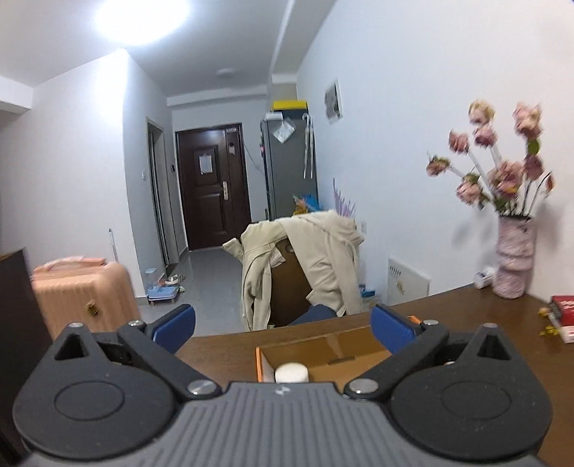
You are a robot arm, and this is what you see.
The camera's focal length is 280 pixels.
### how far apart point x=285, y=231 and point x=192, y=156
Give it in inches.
about 152.8 inches

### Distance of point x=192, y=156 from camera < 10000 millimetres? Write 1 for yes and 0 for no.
1

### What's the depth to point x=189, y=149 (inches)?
about 173.8 inches

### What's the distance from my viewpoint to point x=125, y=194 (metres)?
about 2.331 metres

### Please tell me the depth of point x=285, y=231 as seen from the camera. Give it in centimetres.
about 118.1 centimetres

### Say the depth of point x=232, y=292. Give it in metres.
about 2.818 metres

